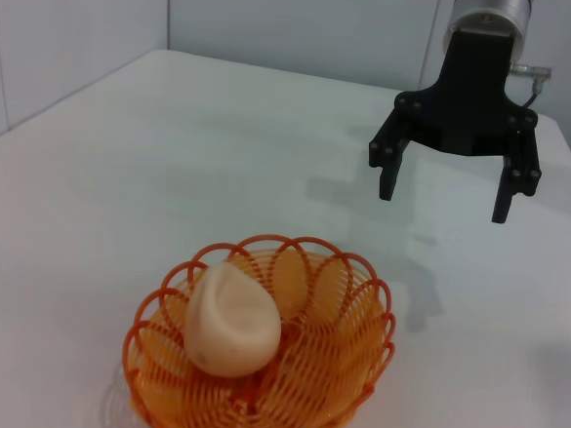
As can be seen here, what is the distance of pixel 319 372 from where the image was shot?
358mm

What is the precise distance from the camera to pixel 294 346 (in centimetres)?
37.2

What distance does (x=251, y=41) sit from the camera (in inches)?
34.94

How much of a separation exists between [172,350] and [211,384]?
0.03m

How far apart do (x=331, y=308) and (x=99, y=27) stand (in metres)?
0.49

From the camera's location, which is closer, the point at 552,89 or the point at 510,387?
the point at 510,387

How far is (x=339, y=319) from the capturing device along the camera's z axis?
39.5 centimetres

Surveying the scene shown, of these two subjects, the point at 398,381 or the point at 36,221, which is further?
the point at 36,221

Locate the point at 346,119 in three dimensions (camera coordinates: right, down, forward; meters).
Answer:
(0.077, -0.119, 0.743)

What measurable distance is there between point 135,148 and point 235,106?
177 mm

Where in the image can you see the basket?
(369,326)

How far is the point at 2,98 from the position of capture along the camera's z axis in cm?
57.6

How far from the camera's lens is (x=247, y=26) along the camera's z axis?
87.8 centimetres

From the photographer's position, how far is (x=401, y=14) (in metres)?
0.82

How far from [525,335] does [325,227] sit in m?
0.18

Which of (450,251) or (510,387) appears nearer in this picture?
(510,387)

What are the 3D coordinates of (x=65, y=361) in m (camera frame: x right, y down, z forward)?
(-0.128, 0.086, 0.349)

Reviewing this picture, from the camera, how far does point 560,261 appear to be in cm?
51.3

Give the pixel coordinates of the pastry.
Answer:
(229, 319)
